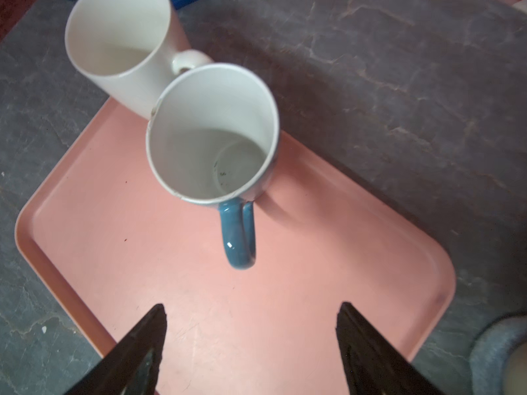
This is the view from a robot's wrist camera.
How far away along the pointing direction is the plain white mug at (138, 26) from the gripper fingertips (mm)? About 175 mm
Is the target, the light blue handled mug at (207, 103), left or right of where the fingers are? Left
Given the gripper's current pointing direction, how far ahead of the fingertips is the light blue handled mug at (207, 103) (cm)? About 11.5 cm
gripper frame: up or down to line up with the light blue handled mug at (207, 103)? Up
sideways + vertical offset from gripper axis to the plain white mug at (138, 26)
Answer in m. Left by 0.093 m, up by 0.121 m
